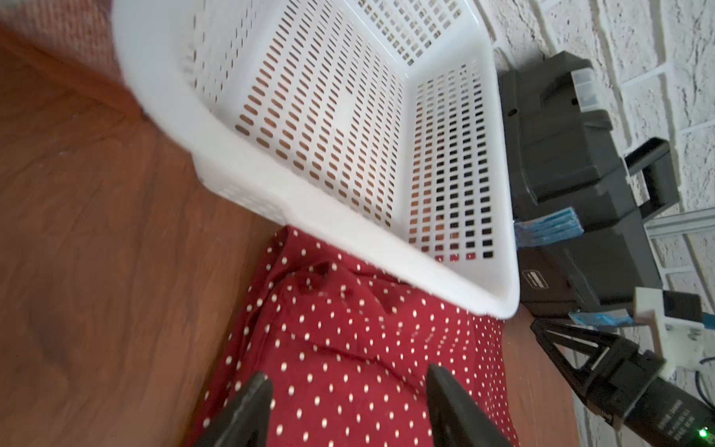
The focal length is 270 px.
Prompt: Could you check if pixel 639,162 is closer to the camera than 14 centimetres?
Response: no

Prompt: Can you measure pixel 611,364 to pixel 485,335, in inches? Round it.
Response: around 5 inches

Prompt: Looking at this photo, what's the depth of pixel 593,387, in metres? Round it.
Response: around 0.27 metres

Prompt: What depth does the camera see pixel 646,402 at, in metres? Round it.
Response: around 0.24 metres

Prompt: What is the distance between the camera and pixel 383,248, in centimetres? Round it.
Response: around 12 centimetres

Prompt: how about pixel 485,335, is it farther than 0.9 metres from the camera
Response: no

